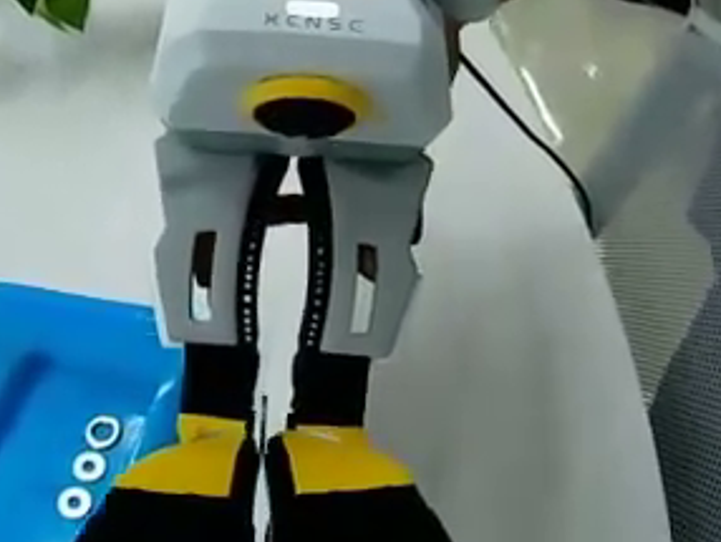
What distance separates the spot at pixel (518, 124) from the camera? 49.8 centimeters
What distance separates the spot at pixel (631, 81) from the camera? 270.8 centimeters
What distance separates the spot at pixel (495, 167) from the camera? 43.9 centimeters
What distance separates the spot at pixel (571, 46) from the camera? 308.9 centimeters
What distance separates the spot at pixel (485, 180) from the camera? 42.4 centimeters
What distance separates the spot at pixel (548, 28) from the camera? 333.6 centimeters
